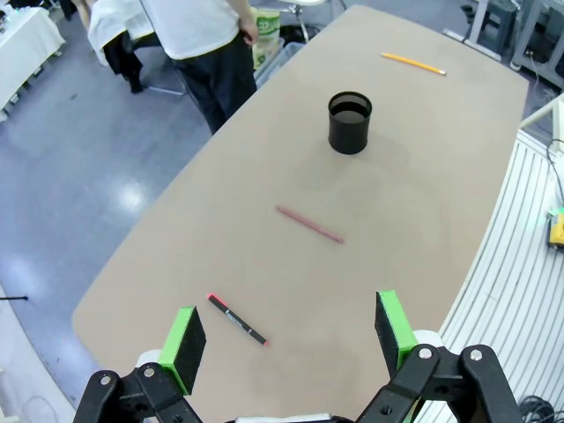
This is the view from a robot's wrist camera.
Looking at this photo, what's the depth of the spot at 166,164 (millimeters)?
1875 mm

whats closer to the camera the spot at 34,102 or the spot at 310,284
The spot at 310,284

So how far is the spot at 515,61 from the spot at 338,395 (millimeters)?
2601 mm

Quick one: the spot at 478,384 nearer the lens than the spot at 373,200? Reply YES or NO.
YES

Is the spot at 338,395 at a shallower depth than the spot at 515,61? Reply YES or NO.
YES

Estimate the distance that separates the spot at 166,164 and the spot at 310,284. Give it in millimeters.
1604 mm

